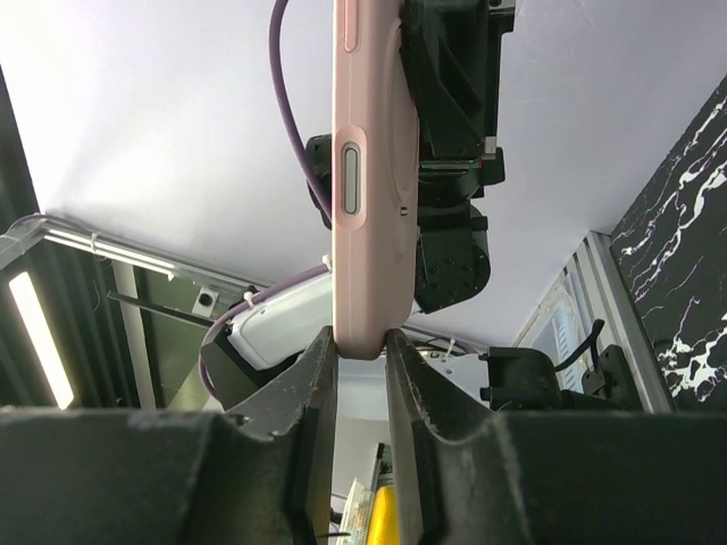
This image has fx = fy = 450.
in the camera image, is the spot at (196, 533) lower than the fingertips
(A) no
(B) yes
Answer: B
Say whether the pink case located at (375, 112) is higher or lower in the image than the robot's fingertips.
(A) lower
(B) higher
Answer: B
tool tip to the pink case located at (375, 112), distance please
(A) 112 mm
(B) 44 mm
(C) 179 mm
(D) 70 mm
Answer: D
